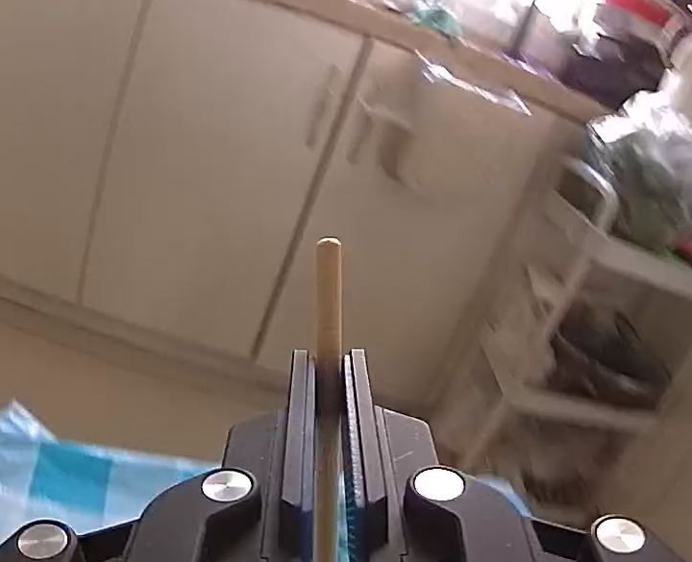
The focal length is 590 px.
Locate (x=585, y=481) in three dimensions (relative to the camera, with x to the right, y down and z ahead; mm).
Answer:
(486, 416, 1087)

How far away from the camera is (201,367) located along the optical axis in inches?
46.76

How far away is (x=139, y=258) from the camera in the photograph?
106.0 centimetres

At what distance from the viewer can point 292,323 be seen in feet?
3.727

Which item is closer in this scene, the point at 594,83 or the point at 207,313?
the point at 207,313

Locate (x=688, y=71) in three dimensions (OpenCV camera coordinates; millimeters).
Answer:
(708, -407, 1008)

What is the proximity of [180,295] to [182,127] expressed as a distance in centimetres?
32.9

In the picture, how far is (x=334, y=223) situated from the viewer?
103.4cm

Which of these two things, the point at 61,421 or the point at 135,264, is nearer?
the point at 61,421

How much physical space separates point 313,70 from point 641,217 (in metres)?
0.562

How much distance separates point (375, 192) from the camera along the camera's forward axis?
1.010 m

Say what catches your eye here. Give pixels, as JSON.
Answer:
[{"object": "single pale wooden chopstick", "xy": [325, 518]}]

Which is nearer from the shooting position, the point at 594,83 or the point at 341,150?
the point at 341,150

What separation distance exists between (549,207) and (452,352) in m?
0.353

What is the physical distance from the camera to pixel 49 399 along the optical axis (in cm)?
96.4

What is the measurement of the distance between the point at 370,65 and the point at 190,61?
0.294 meters

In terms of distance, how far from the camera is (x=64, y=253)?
105.1 cm

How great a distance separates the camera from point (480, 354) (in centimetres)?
104.6
